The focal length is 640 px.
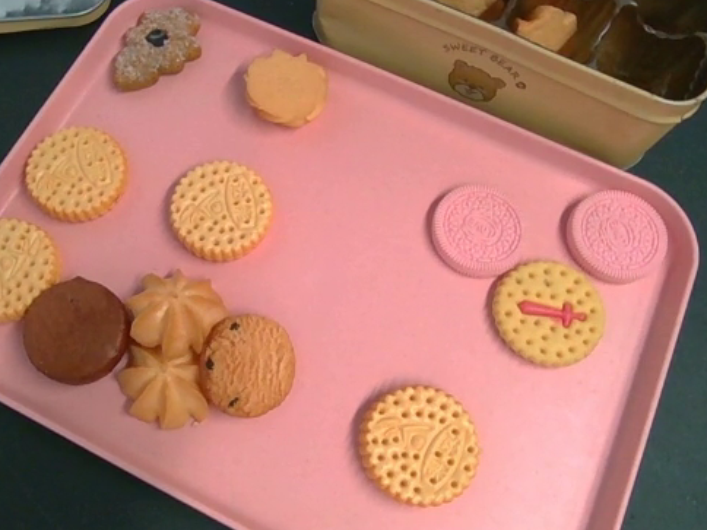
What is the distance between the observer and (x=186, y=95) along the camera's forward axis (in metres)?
0.313

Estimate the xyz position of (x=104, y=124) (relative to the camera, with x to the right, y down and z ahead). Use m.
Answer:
(-0.123, -0.069, 0.301)

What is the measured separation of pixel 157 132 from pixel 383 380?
161mm

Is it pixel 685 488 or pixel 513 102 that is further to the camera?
pixel 513 102

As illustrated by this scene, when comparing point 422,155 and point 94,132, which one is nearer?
point 94,132

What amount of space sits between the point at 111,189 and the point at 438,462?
0.185 meters

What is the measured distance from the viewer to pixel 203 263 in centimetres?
28.4

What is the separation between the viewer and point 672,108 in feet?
0.925

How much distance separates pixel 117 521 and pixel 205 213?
136mm

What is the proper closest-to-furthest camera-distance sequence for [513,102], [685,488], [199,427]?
[199,427], [685,488], [513,102]

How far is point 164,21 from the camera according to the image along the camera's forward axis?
0.316m

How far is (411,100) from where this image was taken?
1.060 ft

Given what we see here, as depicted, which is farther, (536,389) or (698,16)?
(698,16)

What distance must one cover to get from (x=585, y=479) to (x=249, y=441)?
5.51 inches

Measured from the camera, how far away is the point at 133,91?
1.017 feet

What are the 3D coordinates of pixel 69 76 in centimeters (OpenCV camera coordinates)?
(-13.9, -9.3, 29.7)

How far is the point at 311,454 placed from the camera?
263mm

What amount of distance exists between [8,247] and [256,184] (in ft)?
0.376

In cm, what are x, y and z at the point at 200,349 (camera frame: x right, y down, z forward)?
(-6.3, 3.5, 25.7)

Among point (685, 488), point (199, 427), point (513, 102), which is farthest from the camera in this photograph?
point (513, 102)

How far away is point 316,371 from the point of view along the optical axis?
27.5cm

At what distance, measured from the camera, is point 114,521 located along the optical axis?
24.5 centimetres

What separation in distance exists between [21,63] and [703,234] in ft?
1.144
